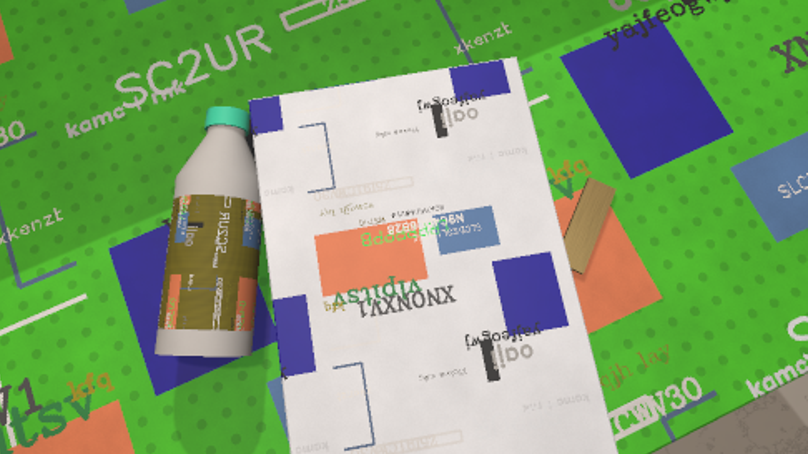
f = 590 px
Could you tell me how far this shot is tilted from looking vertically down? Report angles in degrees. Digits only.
11
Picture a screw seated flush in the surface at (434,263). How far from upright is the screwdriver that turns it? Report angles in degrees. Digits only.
0
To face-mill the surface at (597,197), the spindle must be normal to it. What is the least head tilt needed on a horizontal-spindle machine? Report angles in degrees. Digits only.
90
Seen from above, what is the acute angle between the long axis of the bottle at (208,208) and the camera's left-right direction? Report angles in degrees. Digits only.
89
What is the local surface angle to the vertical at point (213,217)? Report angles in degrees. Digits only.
79
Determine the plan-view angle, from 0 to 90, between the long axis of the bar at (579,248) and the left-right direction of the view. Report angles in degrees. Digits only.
65
